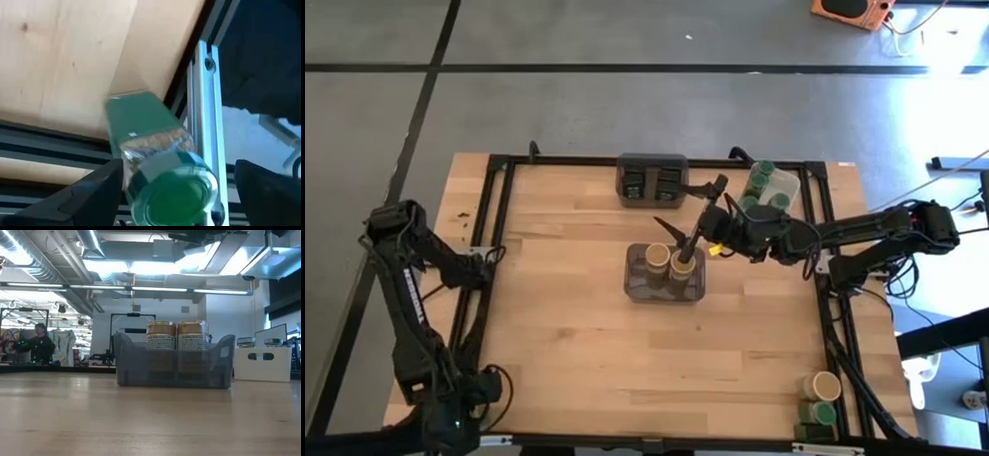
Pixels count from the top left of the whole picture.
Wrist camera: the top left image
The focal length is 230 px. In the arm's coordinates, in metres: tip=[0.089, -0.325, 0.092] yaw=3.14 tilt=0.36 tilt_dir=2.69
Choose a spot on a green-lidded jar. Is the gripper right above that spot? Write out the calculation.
Green-lidded jar: at (160, 174)
Spot straight below the gripper: (172, 168)
Error right in the image ~ -0.008 m
Error up in the image ~ 0.003 m
Image right, in the arm's axes = (cos(yaw), sin(yaw)) = (cos(3.14), sin(3.14)) = (-1.000, 0.002)
Image up, in the arm's axes = (-sin(yaw), cos(yaw)) = (-0.002, -1.000)
Move = error right * image right + error up * image up = -0.008 * (-1.000, 0.002) + 0.003 * (-0.002, -1.000) = (0.008, -0.003) m
Goal = tip + move = (0.089, -0.325) + (0.008, -0.003) = (0.097, -0.328) m
Length of the move = sqrt(0.008**2 + (-0.003)**2) = 0.009 m
Lined up (within 0.02 m)? 0.009 < 0.02, so yes
